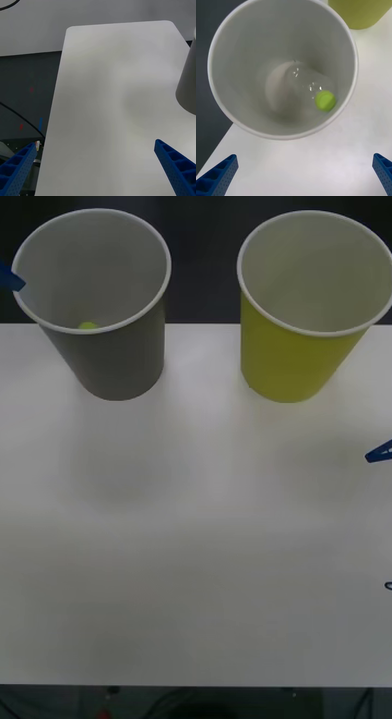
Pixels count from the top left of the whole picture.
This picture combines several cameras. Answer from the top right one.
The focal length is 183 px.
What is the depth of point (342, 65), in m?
0.294
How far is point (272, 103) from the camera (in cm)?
43.5
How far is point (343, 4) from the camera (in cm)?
38.8
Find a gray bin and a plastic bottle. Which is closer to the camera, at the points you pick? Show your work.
Gray bin: pixel (247, 28), depth: about 27.5 cm
Plastic bottle: pixel (307, 85), depth: about 42.8 cm
Compare the depths: 27.5 < 42.8
Closer: gray bin
